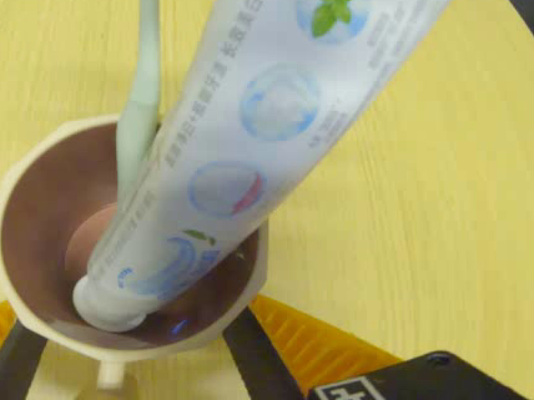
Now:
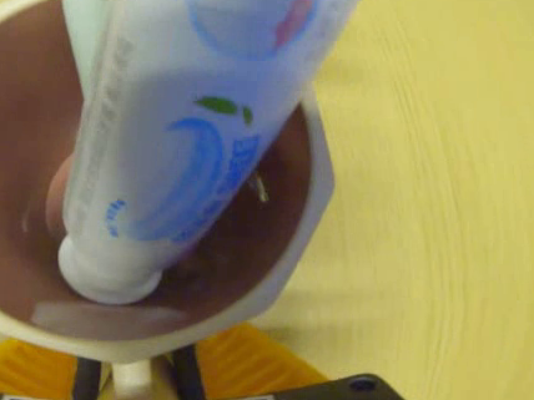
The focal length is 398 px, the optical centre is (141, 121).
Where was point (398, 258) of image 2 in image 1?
[355, 295]
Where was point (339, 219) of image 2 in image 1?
[305, 262]
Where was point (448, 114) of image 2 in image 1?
[410, 174]
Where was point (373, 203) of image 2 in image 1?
[335, 249]
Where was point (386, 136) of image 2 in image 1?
[350, 194]
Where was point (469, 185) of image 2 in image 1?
[425, 235]
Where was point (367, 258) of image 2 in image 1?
[328, 294]
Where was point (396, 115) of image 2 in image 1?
[361, 176]
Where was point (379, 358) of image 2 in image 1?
hidden
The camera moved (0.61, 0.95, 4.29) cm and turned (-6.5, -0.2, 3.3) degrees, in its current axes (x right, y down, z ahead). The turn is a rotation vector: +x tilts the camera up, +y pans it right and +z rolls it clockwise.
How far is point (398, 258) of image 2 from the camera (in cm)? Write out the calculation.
Same point in image 1: (355, 295)
Lens distortion: too large to triangulate
Depth: about 14.7 cm
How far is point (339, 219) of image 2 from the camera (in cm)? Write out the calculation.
Same point in image 1: (305, 262)
Lens distortion: too large to triangulate
Depth: about 15.6 cm
